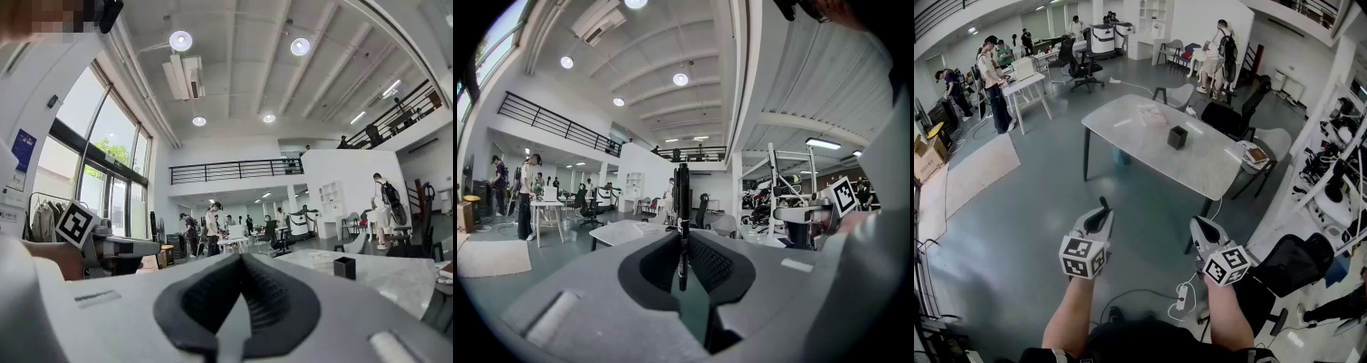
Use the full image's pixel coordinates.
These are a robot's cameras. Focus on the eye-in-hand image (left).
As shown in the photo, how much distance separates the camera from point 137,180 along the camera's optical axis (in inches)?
157.44

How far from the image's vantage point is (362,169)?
285.8 centimetres

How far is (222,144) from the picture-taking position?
6370 mm

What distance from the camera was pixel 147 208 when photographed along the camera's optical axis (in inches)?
172.48

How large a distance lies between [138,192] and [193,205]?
3.281 metres

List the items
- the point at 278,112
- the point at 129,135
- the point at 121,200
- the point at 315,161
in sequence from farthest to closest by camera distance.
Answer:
the point at 278,112 > the point at 315,161 > the point at 129,135 > the point at 121,200

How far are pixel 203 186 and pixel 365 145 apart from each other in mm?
7139

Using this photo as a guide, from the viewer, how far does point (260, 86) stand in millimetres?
5009

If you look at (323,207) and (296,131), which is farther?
(296,131)

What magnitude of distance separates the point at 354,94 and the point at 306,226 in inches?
278.22

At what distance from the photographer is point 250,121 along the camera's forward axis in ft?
22.032

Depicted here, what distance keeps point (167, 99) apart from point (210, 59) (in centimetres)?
228.0

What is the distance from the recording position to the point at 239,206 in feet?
23.414

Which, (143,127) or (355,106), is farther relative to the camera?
(355,106)

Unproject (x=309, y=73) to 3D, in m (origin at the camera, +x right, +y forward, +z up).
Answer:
(3.374, 4.313, 4.671)

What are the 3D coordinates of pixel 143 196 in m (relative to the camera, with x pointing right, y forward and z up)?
(-2.904, 4.460, -0.533)

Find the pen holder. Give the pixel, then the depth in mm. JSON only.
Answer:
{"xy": [345, 267], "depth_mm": 468}

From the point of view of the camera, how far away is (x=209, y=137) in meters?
6.483
